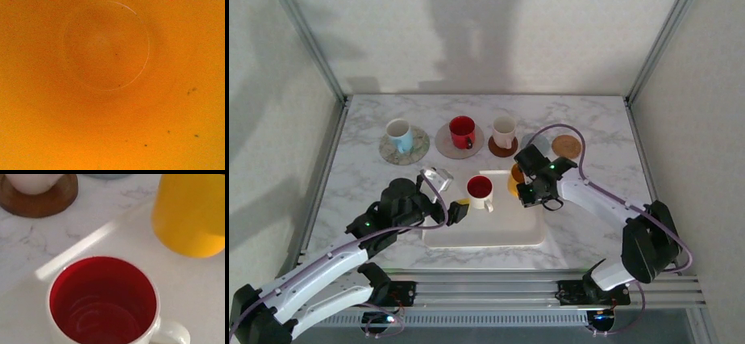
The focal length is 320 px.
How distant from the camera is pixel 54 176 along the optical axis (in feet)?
1.274

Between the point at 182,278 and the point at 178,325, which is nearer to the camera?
the point at 178,325

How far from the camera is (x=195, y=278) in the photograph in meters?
0.349

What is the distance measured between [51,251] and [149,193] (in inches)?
6.31

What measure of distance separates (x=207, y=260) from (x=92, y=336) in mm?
163

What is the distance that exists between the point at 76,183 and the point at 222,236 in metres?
0.228

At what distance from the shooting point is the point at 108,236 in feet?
1.247

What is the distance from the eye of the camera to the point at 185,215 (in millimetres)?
258

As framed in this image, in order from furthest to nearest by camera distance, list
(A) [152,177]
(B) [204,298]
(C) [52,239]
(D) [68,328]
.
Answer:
(A) [152,177], (C) [52,239], (B) [204,298], (D) [68,328]

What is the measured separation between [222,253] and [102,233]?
14.4 cm

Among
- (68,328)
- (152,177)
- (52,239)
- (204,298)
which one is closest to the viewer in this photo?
(68,328)

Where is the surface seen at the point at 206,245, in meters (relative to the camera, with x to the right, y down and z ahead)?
(0.082, -0.012, 0.274)

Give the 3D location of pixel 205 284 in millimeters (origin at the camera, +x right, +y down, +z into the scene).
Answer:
(102, 28, 345)

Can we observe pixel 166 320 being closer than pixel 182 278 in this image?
Yes

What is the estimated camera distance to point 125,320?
0.303 meters

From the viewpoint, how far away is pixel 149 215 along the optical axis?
1.326ft

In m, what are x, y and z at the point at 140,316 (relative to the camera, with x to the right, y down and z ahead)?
(0.025, 0.052, 0.289)

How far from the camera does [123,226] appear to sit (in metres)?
0.391

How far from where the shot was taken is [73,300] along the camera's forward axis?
0.292 metres

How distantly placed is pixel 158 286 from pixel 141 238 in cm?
6.9

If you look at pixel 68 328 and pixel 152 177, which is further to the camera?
pixel 152 177

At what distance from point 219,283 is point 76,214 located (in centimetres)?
19.2

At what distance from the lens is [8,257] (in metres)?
0.358
